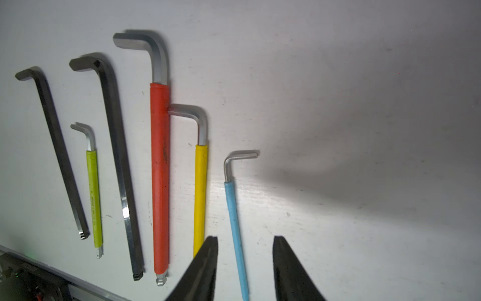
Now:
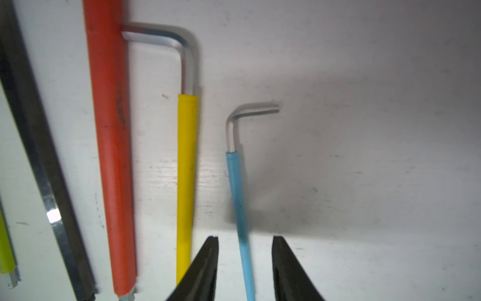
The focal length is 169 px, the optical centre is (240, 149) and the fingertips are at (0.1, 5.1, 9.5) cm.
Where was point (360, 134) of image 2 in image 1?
[318, 175]
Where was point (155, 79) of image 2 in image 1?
[185, 135]
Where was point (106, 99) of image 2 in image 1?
[157, 147]
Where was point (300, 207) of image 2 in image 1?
[278, 226]
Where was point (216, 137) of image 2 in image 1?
[219, 171]
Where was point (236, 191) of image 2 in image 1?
[231, 209]
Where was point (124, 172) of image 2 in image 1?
[165, 190]
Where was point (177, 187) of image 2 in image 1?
[195, 201]
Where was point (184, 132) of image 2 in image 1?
[198, 167]
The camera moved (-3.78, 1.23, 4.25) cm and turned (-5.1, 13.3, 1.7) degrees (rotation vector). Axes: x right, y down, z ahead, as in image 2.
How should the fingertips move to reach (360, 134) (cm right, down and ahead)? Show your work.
In image 1: (318, 175)
Lens distortion: small
Corrected for the turn = (318, 175) rotated by (5.1, -13.3, -1.7) degrees = (274, 157)
Shift in x = 274 - 360 = -86 px
Pixels from centre = 274 - 240 = 34 px
Depth = (focal length · move right - pixels from centre · move ahead) / shift = (169 · (-3.78) - 34 · 4.25) / (-86) = (-638.82 - 144.5) / (-86) = -783.32 / (-86) = 9.1 cm
Right of the camera = (x - centre x) · depth / focal length = (360 - 240) · 9.1 / 169 = 6.5 cm
Down from the camera = (y - centre y) · depth / focal length = (134 - 149) · 9.1 / 169 = -0.8 cm
From the fingertips = (right, down, depth) - fingertips = (6.5, -0.8, 9.1) - (0.1, 5.1, 9.5) = (6.4, -5.9, -0.4) cm
Between the fingers? no
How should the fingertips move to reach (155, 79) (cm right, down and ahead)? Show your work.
In image 1: (185, 135)
Lens distortion: small, but non-square pixels can throw off triangulation
Depth by eye ≈ 9.1 cm
Right of the camera ≈ -4.6 cm
Down from the camera ≈ -3.5 cm
From the fingertips = (right, down, depth) - fingertips = (-4.6, -3.5, 9.1) - (0.1, 5.1, 9.5) = (-4.7, -8.6, -0.4) cm
Between the fingers? no
